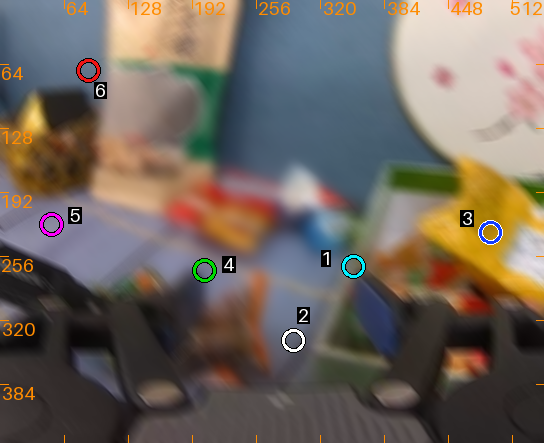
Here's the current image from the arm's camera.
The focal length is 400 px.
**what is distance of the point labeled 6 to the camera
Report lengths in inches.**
18.4 inches

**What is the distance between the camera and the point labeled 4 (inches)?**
12.4 inches

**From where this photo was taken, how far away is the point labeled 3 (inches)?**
7.5 inches

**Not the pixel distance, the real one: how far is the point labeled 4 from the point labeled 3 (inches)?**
8.4 inches

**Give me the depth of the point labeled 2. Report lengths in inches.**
9.9 inches

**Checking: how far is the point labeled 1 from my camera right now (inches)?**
8.4 inches

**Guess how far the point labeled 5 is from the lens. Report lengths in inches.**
14.1 inches

